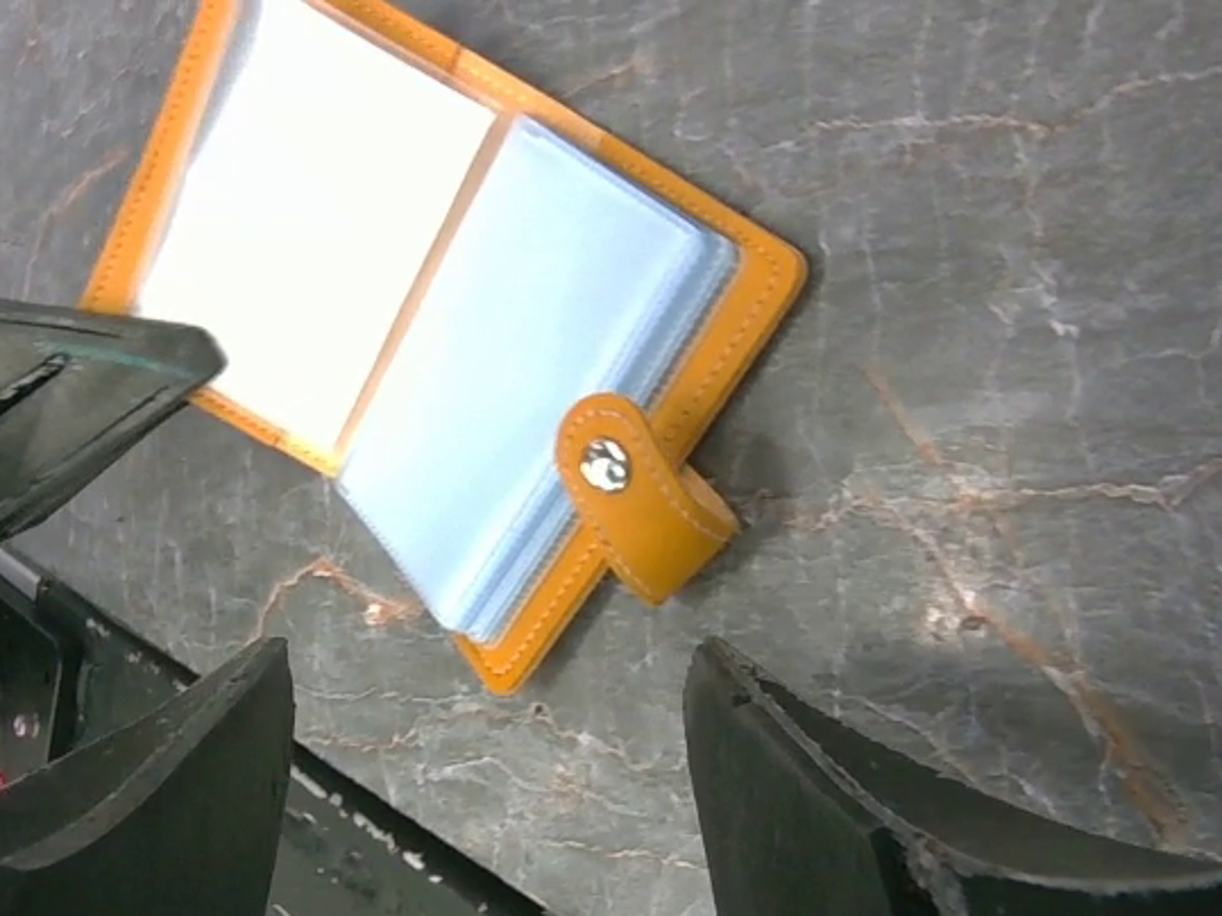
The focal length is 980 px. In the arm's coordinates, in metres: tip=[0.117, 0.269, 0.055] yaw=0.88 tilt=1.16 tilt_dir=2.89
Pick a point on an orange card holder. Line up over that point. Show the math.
Orange card holder: pixel (654, 531)
Spot straight below the gripper: (676, 654)
Gap right in the picture ≈ 0.009 m (as if seen from straight overhead; perspective puts the point's pixel left of the landing spot)
Gap up in the picture ≈ 0.022 m
Picture right, in the arm's axes = (cos(yaw), sin(yaw)) = (cos(0.88), sin(0.88)) = (0.637, 0.771)
Picture up, in the arm's axes = (-sin(yaw), cos(yaw)) = (-0.771, 0.637)
Move = gap right * picture right + gap up * picture up = 0.009 * (0.637, 0.771) + 0.022 * (-0.771, 0.637) = (-0.011, 0.021) m
New position = tip + move = (0.117, 0.269) + (-0.011, 0.021) = (0.106, 0.290) m
Distance to move = sqrt((-0.011)^2 + 0.021^2) = 0.024 m
Lined up before the move (within 0.02 m)? 0.024 >= 0.02, so no
